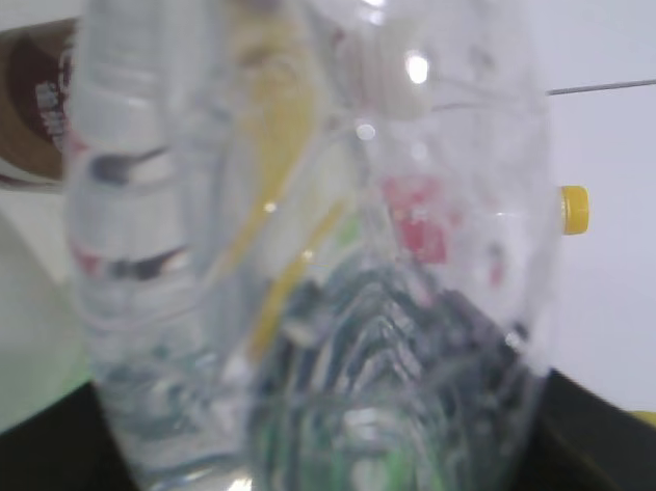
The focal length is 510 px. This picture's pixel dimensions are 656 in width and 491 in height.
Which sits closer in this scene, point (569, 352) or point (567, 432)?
point (567, 432)

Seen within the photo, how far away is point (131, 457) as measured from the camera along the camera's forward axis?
7.5 centimetres

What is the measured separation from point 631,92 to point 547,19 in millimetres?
74

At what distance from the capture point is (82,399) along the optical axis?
7.8 centimetres

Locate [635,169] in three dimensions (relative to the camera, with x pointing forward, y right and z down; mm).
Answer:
(347, 209, -52)

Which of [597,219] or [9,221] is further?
[597,219]

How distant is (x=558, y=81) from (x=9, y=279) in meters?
0.342

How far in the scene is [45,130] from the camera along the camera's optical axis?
0.506 feet

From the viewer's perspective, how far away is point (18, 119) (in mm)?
155

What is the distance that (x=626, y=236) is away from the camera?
0.355 m

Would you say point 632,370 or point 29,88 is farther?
point 632,370

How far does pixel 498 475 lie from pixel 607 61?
1.099 ft

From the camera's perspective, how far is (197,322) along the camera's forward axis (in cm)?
10.7

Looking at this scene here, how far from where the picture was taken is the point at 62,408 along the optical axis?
7.6 centimetres

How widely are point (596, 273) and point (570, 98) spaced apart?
0.123m

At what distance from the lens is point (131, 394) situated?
3.16 inches

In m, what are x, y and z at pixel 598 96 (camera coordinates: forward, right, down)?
(0.341, 0.182, -0.101)

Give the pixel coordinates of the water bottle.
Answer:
(308, 257)
